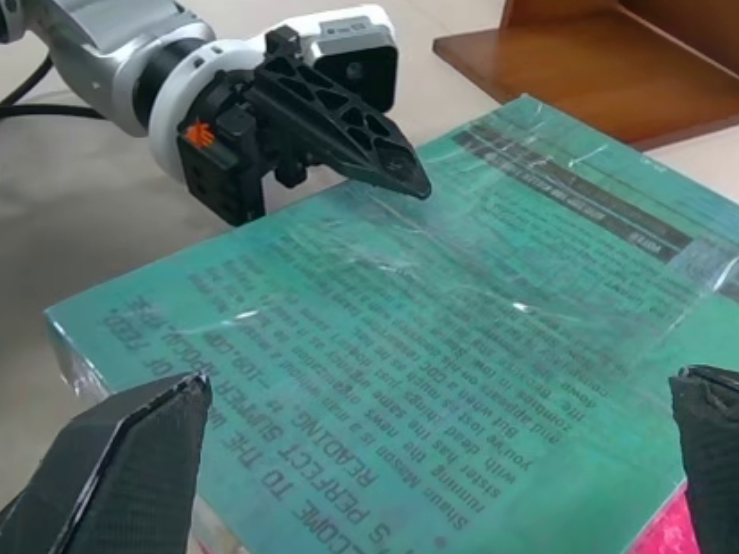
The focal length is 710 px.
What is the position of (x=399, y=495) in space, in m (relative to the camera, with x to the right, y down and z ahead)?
(0.007, 0.054, 0.171)

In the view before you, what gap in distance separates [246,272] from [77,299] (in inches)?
2.03

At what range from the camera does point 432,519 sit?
0.17m

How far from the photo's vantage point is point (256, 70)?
26.4cm

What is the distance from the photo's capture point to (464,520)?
0.549 feet

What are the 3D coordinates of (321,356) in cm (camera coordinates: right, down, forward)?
(-1.4, 2.3, 20.5)

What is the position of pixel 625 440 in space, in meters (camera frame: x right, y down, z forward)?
(0.070, 0.045, 0.190)

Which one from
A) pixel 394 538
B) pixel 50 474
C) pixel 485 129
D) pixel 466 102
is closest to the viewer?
pixel 50 474

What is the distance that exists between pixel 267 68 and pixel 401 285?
9.7 cm

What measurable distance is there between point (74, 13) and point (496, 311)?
0.20m

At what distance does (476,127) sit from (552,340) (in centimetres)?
12.9

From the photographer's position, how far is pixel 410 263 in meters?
0.24

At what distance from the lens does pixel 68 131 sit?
389 millimetres

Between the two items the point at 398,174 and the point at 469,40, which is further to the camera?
the point at 469,40

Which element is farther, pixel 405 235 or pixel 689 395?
pixel 405 235

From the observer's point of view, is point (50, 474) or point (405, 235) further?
point (405, 235)

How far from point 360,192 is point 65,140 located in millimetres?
200

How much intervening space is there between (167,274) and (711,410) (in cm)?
17.4

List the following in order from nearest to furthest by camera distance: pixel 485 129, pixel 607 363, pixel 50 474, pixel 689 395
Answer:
pixel 50 474 → pixel 689 395 → pixel 607 363 → pixel 485 129

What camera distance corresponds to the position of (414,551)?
0.16 meters

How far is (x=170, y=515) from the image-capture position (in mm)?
84

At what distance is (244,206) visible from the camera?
272 mm

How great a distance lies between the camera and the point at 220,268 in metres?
0.23
